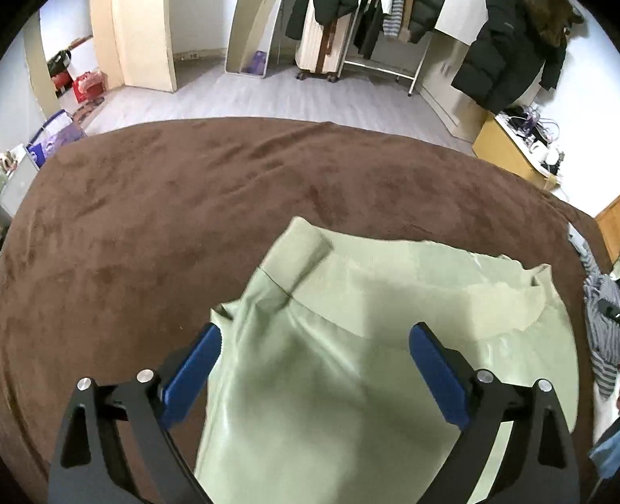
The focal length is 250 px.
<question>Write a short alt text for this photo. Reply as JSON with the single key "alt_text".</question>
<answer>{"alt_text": "A gripper with blue pads above a pale green cloth on a brown cover, with hanging clothes in the background"}</answer>
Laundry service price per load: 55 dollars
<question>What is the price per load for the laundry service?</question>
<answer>55 dollars</answer>
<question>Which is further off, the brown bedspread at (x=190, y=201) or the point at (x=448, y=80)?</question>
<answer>The point at (x=448, y=80)</answer>
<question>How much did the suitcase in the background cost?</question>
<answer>Can't tell from the photo</answer>
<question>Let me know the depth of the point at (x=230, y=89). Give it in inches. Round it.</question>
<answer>Approximately 45 inches</answer>
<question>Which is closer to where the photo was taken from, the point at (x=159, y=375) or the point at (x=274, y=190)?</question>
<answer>The point at (x=159, y=375)</answer>
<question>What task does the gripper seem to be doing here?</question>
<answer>Probably folding or spreading out fabric</answer>
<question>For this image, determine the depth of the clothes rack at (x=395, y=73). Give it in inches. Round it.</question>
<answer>Approximately 52 inches</answer>
